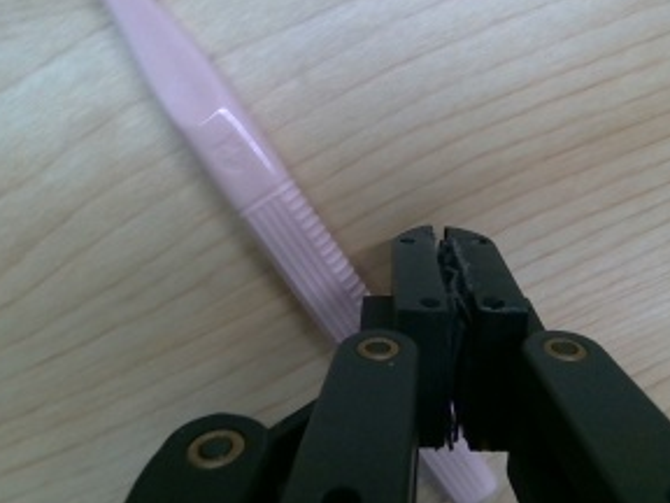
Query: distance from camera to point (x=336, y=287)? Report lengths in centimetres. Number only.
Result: 10.3
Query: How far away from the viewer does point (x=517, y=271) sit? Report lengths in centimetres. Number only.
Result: 10.9
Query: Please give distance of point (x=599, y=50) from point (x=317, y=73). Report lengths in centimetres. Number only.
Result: 6.1
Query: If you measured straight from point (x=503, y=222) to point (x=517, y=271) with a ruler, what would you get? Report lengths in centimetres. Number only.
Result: 1.2
